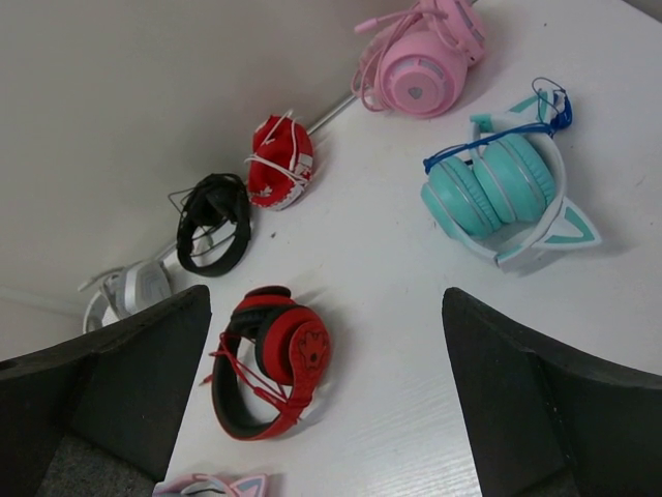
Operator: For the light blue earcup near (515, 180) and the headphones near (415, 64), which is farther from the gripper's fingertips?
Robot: headphones
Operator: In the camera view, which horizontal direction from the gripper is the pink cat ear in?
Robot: left
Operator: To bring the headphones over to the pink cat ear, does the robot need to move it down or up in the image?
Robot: down
